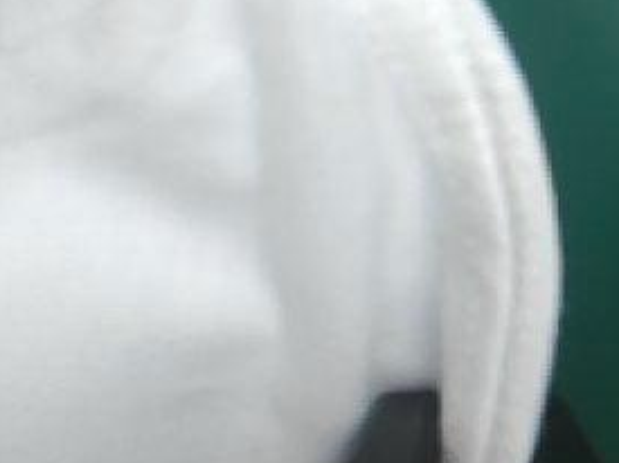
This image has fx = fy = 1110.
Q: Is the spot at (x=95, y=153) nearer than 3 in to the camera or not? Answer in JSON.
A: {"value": false}
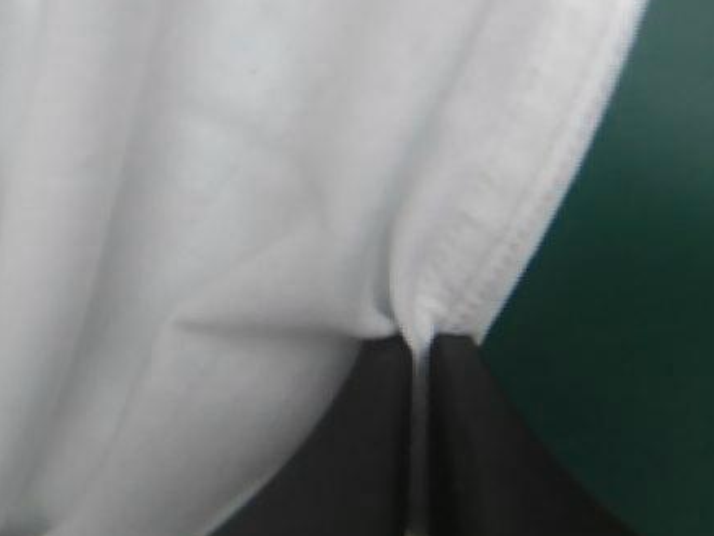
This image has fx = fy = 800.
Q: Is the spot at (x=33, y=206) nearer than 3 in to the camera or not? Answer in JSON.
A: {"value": false}
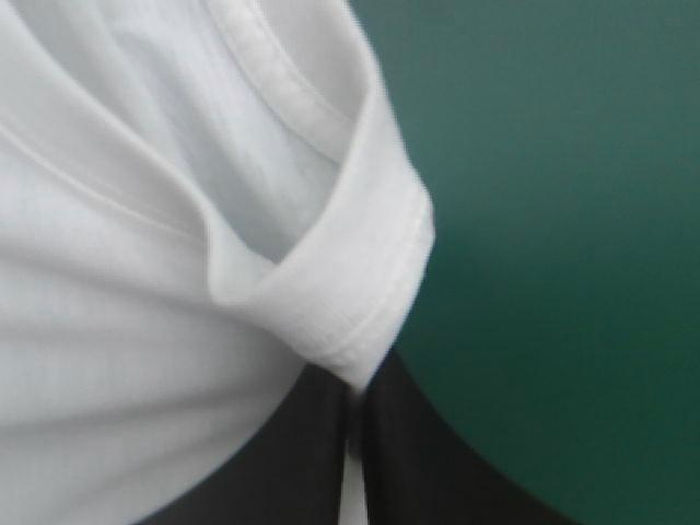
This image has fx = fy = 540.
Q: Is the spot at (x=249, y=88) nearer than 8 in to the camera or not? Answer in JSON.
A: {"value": true}
